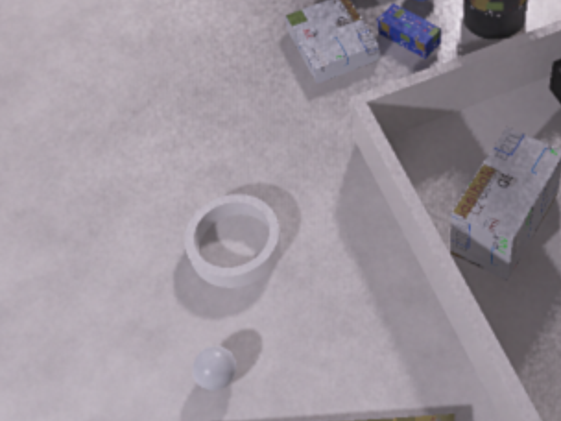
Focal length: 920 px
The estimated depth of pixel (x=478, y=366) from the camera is eighty-one centimetres.
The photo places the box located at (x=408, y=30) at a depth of one hundred three centimetres.
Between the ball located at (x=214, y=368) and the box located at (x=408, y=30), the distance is forty-five centimetres.
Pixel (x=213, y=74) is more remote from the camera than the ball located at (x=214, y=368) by twenty-four centimetres.
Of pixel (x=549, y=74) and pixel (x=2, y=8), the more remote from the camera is pixel (x=2, y=8).
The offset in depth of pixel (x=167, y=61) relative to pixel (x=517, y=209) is twenty-seven centimetres.
